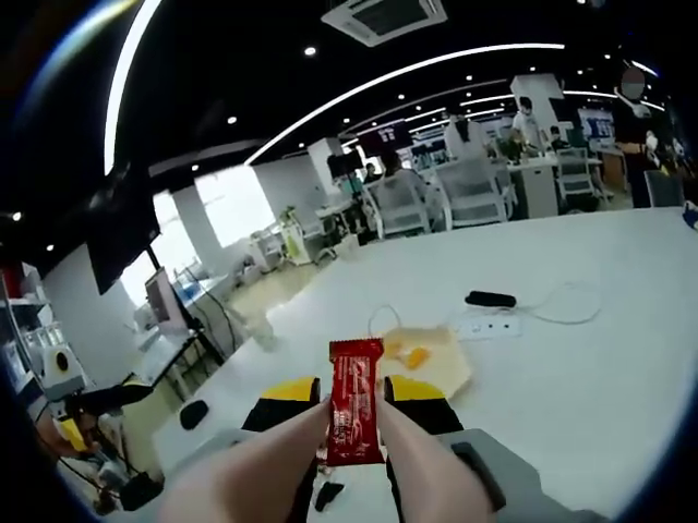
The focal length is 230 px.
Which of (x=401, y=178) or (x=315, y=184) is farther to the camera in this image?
(x=315, y=184)

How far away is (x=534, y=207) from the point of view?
6.209 feet

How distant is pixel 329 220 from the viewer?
12.584 ft

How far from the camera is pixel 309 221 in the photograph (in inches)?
146.99

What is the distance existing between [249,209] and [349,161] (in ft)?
8.88

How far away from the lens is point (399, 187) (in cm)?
190.2

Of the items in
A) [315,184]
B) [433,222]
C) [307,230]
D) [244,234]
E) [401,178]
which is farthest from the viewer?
[315,184]

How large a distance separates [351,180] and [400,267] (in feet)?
11.09

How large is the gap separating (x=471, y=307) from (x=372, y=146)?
2.52 metres

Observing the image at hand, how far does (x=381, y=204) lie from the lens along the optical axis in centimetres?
205.6

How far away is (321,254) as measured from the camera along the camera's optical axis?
4.00 meters

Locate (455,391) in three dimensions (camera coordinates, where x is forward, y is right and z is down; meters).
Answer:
(0.270, 0.145, 0.171)

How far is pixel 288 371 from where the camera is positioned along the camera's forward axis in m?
0.48

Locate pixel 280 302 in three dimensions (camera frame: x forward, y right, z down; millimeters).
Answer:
(2892, -936, 419)

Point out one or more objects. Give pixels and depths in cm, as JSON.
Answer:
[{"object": "beige container", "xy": [449, 371], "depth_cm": 32.2}, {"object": "red snack packet", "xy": [354, 420], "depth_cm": 8.8}, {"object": "power strip", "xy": [491, 325], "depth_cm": 37.6}]

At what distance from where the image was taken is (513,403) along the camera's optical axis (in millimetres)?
222

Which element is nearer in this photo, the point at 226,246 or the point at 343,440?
the point at 343,440

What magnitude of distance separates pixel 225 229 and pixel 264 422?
522.5 cm
